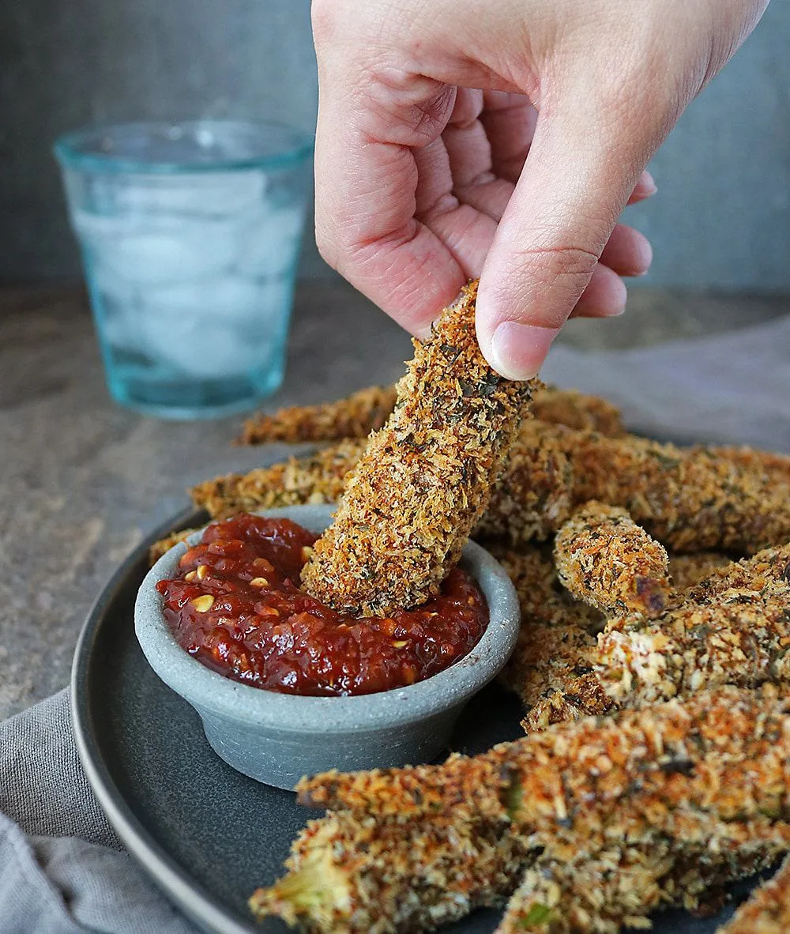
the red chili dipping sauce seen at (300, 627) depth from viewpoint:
32.4cm
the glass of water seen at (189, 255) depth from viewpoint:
50.0cm
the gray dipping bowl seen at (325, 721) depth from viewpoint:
31.1cm
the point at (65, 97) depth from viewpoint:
63.0cm
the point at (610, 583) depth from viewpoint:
33.6cm
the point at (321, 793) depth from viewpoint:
28.7cm
